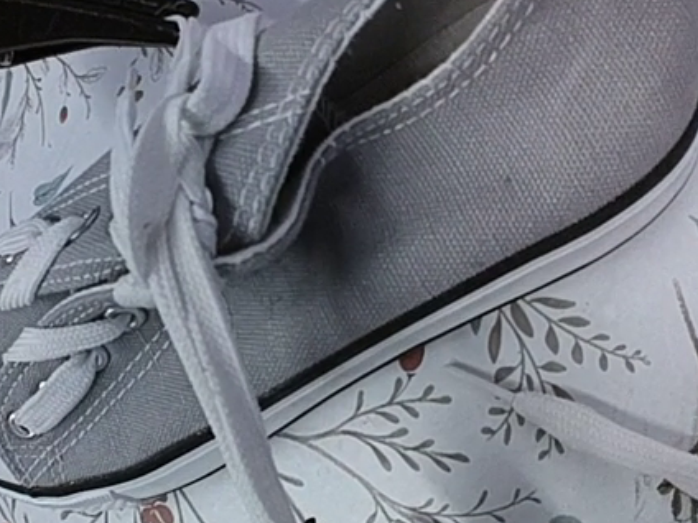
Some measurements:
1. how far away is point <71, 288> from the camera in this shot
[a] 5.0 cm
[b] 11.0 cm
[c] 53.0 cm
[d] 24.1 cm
[b]
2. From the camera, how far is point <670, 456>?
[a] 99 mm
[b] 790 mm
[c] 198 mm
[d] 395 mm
[a]
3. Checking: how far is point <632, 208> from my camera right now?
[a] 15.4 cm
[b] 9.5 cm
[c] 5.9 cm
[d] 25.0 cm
[b]
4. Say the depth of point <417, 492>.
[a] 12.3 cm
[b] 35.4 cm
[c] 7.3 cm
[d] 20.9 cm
[a]
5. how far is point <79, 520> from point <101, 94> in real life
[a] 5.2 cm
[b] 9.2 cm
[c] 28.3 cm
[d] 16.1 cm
[d]
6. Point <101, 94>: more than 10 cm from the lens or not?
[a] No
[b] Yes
[b]
